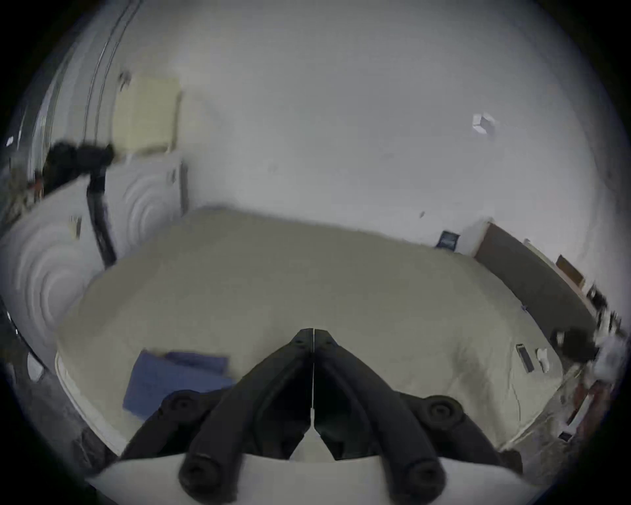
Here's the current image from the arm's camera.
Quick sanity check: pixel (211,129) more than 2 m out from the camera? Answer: no
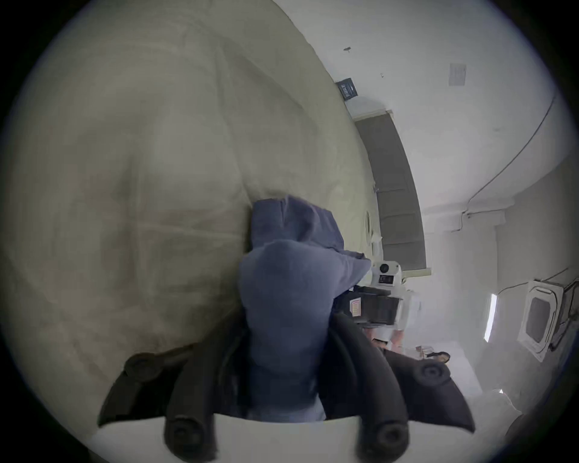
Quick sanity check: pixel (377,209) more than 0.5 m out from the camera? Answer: yes
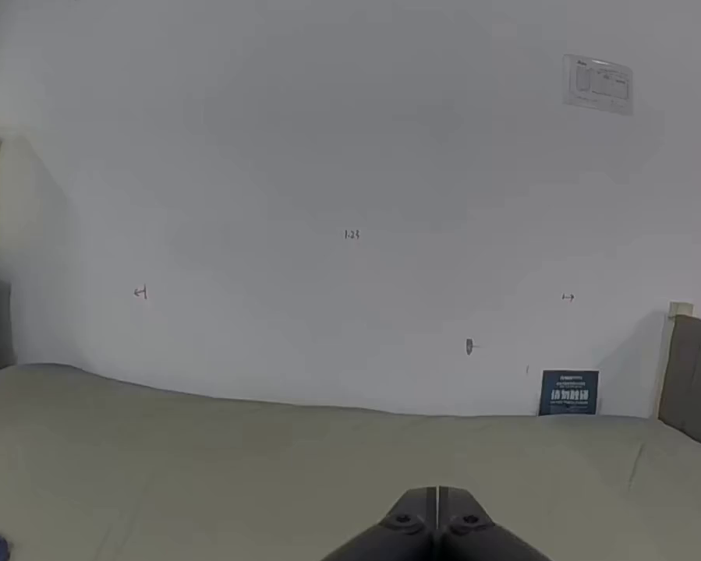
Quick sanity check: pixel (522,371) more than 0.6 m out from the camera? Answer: yes
